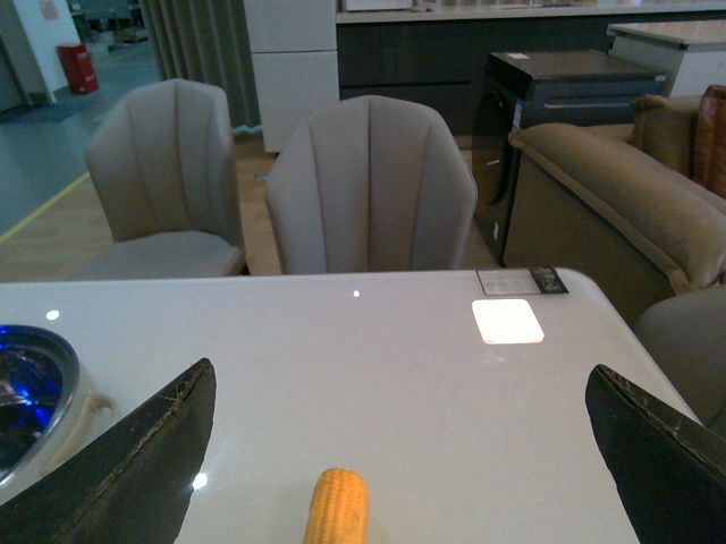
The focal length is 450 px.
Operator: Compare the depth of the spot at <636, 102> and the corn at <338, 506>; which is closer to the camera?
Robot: the corn at <338, 506>
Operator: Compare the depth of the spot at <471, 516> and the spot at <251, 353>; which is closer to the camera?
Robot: the spot at <471, 516>
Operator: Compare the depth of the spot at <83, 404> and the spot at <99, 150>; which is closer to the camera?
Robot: the spot at <83, 404>
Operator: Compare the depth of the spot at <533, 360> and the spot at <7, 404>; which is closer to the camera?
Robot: the spot at <7, 404>
